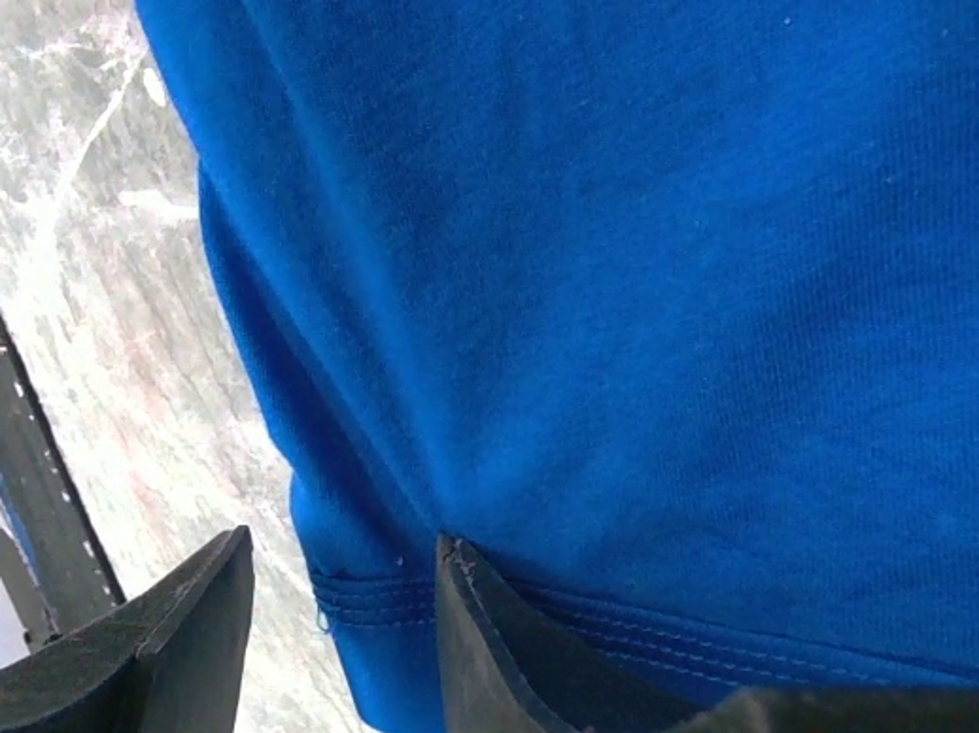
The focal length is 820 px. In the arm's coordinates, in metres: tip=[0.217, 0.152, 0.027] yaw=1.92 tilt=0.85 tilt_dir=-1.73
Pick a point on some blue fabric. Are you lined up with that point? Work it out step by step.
Blue fabric: at (687, 269)
Spot straight below the gripper: (338, 552)
Error right in the image ~ 0.049 m
Error up in the image ~ 0.060 m
Image right, in the arm's axes = (cos(yaw), sin(yaw)) = (cos(1.92), sin(1.92)) = (-0.342, 0.940)
Image up, in the arm's axes = (-sin(yaw), cos(yaw)) = (-0.940, -0.342)
Move = error right * image right + error up * image up = 0.049 * (-0.342, 0.940) + 0.060 * (-0.940, -0.342) = (-0.073, 0.026) m
Target = tip + move = (0.217, 0.152) + (-0.073, 0.026) = (0.144, 0.178) m
Length of the move = sqrt((-0.073)**2 + 0.026**2) = 0.077 m
Lined up (within 0.02 m)? 0.077 >= 0.02, so no
